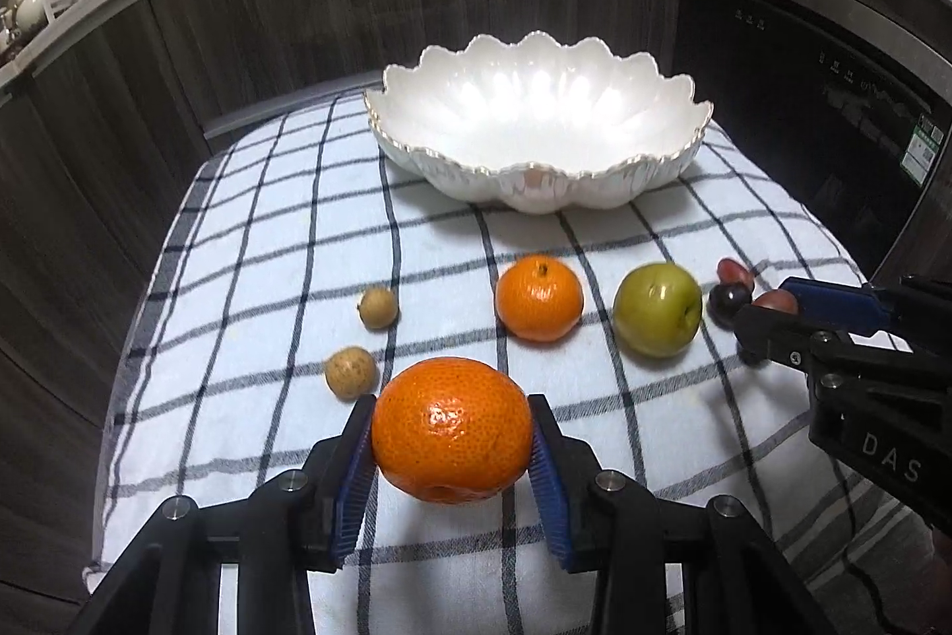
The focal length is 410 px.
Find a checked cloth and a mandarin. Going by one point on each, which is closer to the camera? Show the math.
Checked cloth: pixel (449, 608), depth: about 13.3 cm
Mandarin: pixel (449, 423), depth: about 9.1 cm
Comparison: 9.1 < 13.3
Closer to the camera: mandarin
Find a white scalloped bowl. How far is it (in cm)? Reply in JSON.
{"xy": [538, 125], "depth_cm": 36.0}
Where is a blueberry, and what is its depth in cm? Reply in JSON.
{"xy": [731, 298], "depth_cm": 19.1}
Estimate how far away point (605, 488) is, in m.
0.070
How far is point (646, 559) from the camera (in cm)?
5.0
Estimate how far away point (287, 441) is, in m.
0.190
